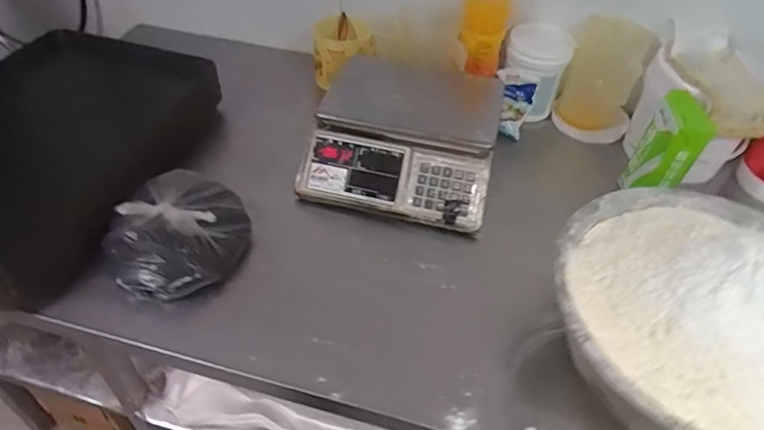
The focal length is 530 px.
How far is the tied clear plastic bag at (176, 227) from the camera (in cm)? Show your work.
Edges: (102, 240), (251, 240)
Physical span ≈ 23.1 cm
Span in pixels = 251 − 102 = 149 px
Depth = focal length × physical span / span in pixels = 530 × 23.1 / 149 = 82.2 cm
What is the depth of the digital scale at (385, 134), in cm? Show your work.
Edges: (314, 116), (494, 149)
Physical span ≈ 35.9 cm
Span in pixels = √((494 − 314)² + (149 − 116)²) = 183 px
Depth = focal length × physical span / span in pixels = 530 × 35.9 / 183 = 104.0 cm
